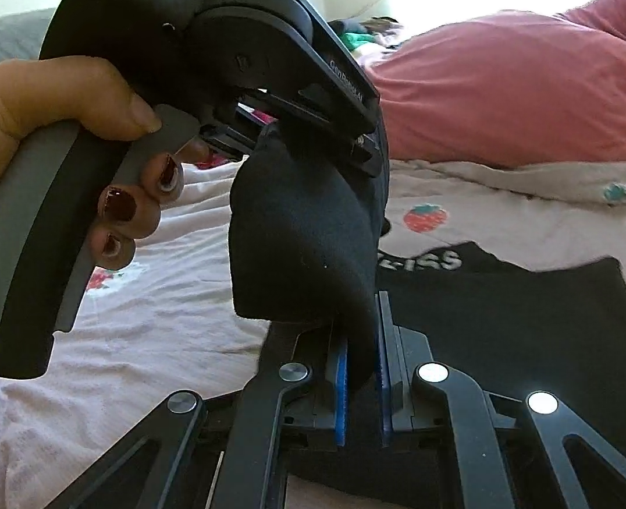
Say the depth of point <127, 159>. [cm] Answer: 10.5 centimetres
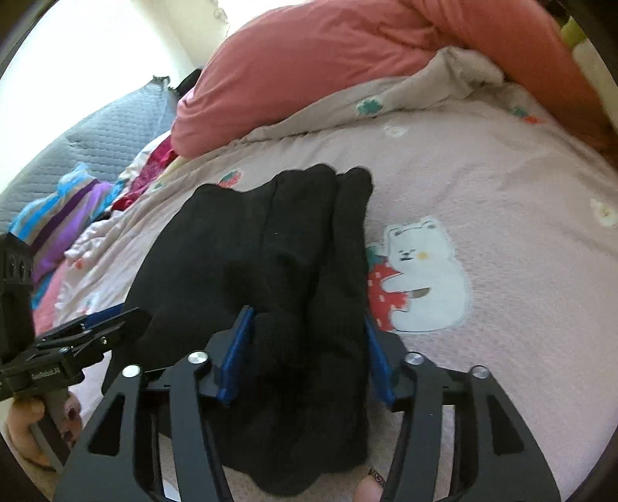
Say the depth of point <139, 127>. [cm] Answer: 108.4 centimetres
